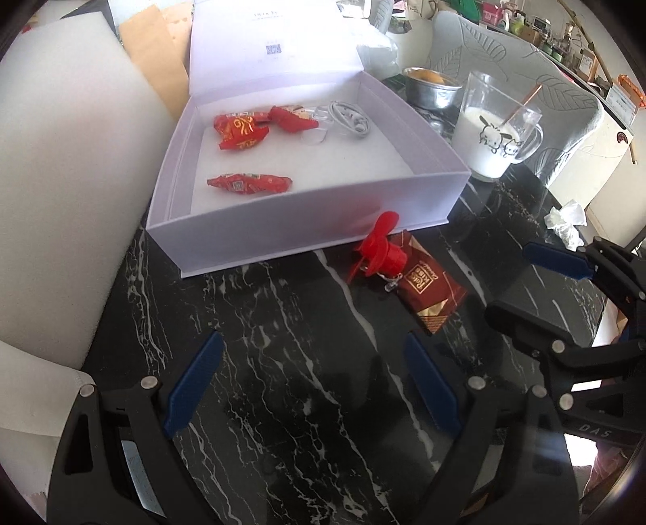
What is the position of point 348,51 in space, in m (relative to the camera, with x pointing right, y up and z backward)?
(0.047, 0.281, -0.245)

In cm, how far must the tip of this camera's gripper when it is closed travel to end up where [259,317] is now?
4.5

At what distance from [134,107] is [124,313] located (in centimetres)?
22.2

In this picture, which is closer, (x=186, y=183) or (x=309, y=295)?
(x=309, y=295)

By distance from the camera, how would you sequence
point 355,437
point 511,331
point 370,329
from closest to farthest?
point 511,331 → point 355,437 → point 370,329

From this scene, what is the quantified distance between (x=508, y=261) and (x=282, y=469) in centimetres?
24.3

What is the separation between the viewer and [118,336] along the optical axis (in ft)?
0.479

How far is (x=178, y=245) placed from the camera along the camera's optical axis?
14.1 centimetres

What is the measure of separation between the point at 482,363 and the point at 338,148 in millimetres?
237

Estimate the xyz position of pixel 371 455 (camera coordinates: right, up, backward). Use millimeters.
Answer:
(34, -118, -112)

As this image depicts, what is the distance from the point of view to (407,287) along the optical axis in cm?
15.7

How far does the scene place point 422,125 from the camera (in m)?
0.185

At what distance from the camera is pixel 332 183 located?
8.45 inches

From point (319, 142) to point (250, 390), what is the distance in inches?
9.33

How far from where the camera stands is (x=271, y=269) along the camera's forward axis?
17.5cm

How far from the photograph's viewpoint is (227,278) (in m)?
0.172

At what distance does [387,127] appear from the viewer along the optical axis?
24.3cm

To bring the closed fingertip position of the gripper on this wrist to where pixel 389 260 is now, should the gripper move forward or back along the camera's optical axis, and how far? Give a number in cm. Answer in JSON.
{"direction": "forward", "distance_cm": 2.1}

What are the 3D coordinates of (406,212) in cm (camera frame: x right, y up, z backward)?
(6.8, 3.5, -17.1)

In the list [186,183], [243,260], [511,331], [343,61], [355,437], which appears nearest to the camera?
[511,331]

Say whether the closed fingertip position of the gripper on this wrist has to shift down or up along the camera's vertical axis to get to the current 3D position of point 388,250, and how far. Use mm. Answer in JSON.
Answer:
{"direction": "up", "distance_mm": 40}

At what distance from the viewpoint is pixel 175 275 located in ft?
0.568

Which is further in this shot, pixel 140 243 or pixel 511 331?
pixel 140 243

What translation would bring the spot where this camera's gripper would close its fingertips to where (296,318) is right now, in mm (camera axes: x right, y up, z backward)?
(-11, -3, -27)

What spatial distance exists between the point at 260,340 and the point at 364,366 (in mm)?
68

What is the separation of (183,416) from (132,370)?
0.118 meters
